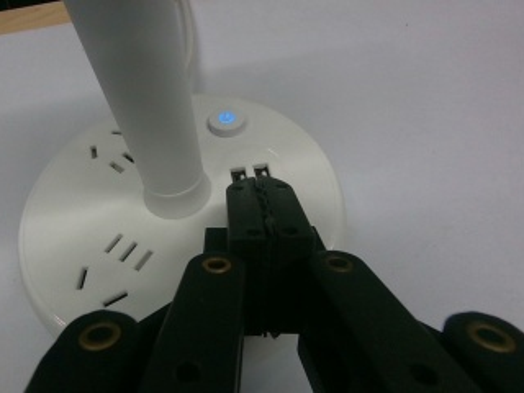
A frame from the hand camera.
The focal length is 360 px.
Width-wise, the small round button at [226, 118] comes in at 0.015 meters.
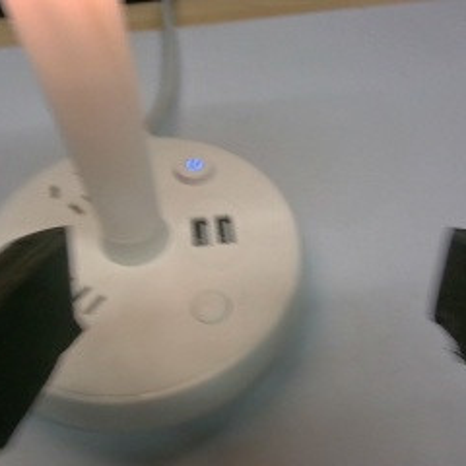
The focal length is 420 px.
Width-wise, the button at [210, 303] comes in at 0.012 meters.
